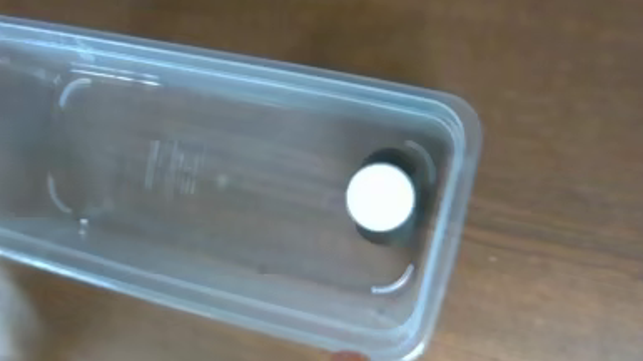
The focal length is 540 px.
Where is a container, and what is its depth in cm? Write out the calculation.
Pixel: (141, 162)
Endpoints: (155, 301), (211, 52)
Size in pixels = sqrt((211 - 155)^2 + (301 - 52)^2) = 255 px
Physical size: about 18.5 cm
Depth = focal length * physical size / size in pixels = 540 * 18.5 / 255 = 39.2 cm
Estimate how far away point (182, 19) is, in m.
0.382
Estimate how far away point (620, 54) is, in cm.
31.9
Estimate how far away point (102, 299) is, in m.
0.418
